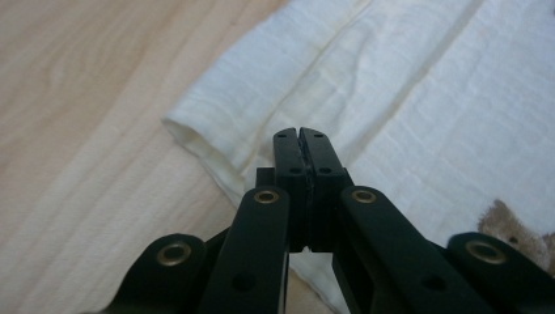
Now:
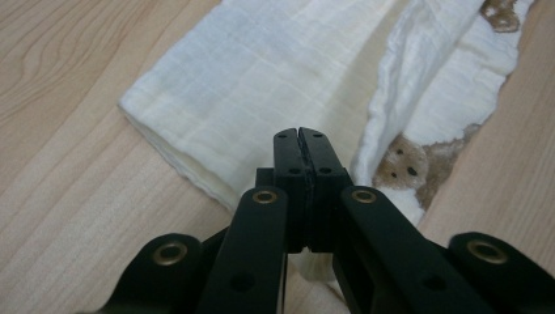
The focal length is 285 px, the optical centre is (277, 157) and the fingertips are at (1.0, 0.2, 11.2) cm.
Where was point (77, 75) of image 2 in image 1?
[102, 86]
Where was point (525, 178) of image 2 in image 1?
out of view
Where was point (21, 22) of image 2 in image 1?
[48, 34]
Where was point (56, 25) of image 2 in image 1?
[81, 36]
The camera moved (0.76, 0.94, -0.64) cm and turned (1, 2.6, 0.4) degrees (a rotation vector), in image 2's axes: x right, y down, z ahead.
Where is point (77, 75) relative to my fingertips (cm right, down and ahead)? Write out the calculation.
Same point in image 1: (102, 86)
Lens distortion: small
Without the rotation = (102, 86) rotated by (-1, -2.6, -0.4) degrees = (84, 91)
Disparity in y = 91 - 75 = 16 px
Pixels from centre = 91 - 157 = -66 px
Depth = (focal length × move down - pixels from centre × move ahead) / disparity = (285 × 0.94 - (-66) × (-0.64)) / 16 = (267.9 - 42.24) / 16 = 225.66 / 16 = 14.1 cm
Right of the camera = (x - centre x) × depth / focal length = (77 - 277) × 14.1 / 285 = -9.9 cm
Down from the camera = (y - centre y) × depth / focal length = (75 - 157) × 14.1 / 285 = -4.1 cm
Offset = (right, down, depth) - fingertips = (-9.9, -4.1, 14.1) - (1.0, 0.2, 11.2) = (-10.9, -4.3, 2.9) cm
Between the fingers? no
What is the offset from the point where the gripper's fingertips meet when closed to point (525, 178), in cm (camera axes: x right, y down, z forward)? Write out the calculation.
Same point in image 1: out of view, so can't triangulate
Depth by eye ≈ 13.9 cm
Right of the camera = (x - centre x) × depth / focal length = (525 - 277) × 13.9 / 285 = 12.1 cm
Down from the camera = (y - centre y) × depth / focal length = (178 - 157) × 13.9 / 285 = 1.0 cm
Offset = (right, down, depth) - fingertips = (12.1, 1.0, 13.9) - (1.0, 0.2, 11.2) = (11.1, 0.8, 2.7) cm
Between the fingers? no
